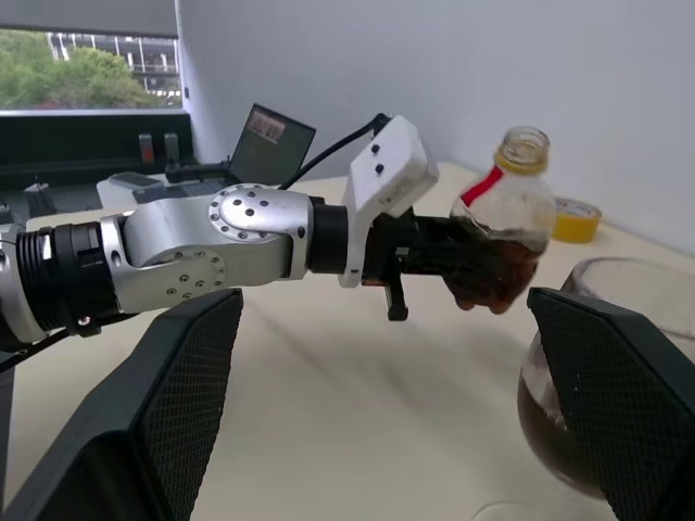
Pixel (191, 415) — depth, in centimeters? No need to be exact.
7
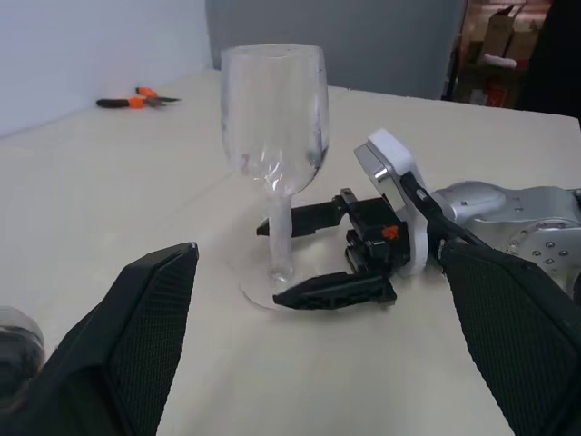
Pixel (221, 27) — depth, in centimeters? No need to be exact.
86
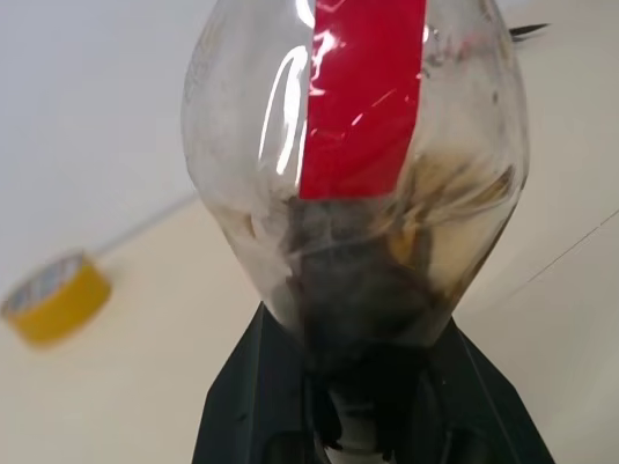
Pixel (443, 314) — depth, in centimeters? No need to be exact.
7
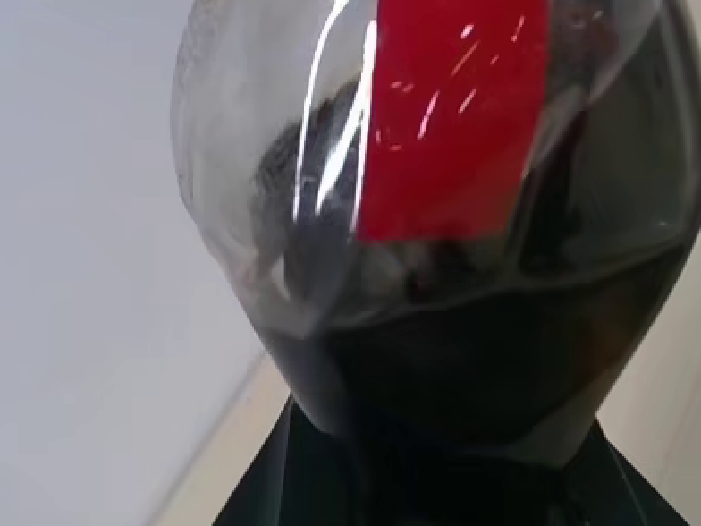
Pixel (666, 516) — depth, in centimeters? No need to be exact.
6
